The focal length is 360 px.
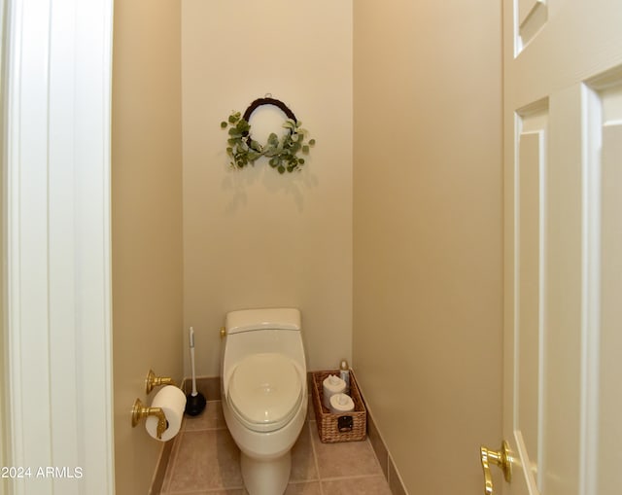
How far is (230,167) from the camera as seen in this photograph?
2143mm

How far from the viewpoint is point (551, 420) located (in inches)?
17.6

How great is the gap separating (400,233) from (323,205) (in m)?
0.85

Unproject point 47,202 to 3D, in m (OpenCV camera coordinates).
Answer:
(-0.39, -0.07, 0.52)

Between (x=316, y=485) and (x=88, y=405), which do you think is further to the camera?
(x=316, y=485)

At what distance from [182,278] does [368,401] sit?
4.21 feet

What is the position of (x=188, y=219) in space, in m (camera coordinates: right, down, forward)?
(-0.74, -0.17, 2.14)

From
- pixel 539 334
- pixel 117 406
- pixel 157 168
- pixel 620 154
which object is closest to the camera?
pixel 620 154

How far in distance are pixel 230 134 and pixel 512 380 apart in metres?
1.91

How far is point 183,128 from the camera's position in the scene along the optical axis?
2096mm

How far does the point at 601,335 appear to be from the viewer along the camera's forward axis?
1.19 ft

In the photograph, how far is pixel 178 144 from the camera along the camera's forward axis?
6.63 feet

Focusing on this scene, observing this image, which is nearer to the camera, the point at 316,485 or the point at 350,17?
the point at 316,485

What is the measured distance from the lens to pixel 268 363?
1.84 meters

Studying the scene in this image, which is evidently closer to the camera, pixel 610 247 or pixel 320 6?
pixel 610 247

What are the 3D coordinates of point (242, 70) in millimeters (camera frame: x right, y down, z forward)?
(-406, -1049, 2109)

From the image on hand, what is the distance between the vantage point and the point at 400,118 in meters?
1.45

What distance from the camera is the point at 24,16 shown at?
50cm

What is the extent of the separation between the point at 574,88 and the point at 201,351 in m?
2.25

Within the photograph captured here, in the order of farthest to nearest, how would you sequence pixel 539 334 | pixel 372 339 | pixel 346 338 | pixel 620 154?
pixel 346 338 → pixel 372 339 → pixel 539 334 → pixel 620 154

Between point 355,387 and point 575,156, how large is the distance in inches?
78.2

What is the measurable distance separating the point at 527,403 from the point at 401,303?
0.94 metres

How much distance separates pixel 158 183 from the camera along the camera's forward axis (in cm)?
159
